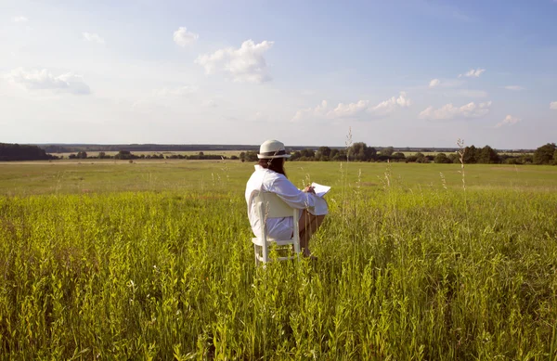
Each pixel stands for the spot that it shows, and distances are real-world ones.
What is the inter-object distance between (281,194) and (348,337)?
1.66 m

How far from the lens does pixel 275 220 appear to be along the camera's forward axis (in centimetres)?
431

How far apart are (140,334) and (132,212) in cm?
611

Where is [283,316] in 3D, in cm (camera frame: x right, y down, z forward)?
(5, 121, 309)

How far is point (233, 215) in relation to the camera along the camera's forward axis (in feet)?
26.6

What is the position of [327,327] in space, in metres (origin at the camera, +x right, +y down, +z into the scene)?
(0.42, 1.26, 2.99)

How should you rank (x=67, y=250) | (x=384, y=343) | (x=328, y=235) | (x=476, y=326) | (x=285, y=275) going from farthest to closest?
(x=328, y=235)
(x=67, y=250)
(x=285, y=275)
(x=476, y=326)
(x=384, y=343)

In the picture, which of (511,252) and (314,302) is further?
(511,252)

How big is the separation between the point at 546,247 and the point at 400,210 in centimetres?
350

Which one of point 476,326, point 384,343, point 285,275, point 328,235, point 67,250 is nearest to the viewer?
point 384,343

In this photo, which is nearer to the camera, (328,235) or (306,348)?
(306,348)

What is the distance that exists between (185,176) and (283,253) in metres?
20.5

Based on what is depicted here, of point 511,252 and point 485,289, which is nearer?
point 485,289

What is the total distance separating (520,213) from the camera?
28.1 feet

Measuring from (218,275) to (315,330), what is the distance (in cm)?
168

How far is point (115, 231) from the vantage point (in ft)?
22.3

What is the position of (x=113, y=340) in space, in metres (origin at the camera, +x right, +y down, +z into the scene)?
(-1.35, 1.31, 2.86)

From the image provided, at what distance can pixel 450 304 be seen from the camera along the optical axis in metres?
3.55

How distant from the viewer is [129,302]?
131 inches

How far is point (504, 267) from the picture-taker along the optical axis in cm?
439

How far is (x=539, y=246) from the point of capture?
18.8 ft

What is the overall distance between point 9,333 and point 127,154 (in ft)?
188

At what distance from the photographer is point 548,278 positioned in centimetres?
432
